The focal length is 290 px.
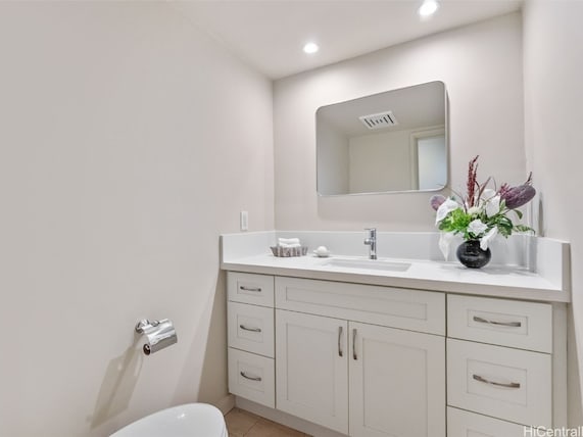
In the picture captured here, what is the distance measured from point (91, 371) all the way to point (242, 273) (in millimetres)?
805

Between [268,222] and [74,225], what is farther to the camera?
[268,222]

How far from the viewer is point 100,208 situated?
3.66ft

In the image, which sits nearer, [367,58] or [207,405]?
[207,405]

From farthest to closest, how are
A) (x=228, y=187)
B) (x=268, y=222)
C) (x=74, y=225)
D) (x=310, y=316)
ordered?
(x=268, y=222), (x=228, y=187), (x=310, y=316), (x=74, y=225)

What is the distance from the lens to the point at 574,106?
3.04 ft

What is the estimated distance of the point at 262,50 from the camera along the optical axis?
1.84 metres

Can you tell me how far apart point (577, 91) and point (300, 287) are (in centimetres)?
123

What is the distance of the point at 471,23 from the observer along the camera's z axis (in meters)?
1.65

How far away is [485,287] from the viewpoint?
1.11 m

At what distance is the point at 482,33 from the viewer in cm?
163

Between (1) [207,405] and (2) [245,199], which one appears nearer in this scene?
(1) [207,405]

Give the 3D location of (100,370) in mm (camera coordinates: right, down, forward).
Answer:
(-738, 585, 1105)

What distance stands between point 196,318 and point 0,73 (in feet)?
4.08

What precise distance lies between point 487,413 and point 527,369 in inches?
8.7

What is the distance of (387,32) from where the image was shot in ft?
5.56

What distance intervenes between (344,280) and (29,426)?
4.05 ft

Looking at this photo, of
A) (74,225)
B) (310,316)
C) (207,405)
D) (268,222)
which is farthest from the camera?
(268,222)

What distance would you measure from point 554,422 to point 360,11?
1.89 meters

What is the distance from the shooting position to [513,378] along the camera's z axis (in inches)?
42.4

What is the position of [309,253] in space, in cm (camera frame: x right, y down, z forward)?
(12, 25, 205)

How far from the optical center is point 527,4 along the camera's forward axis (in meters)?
1.43

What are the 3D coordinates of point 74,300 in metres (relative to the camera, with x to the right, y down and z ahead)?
(-0.78, 0.30, 1.03)
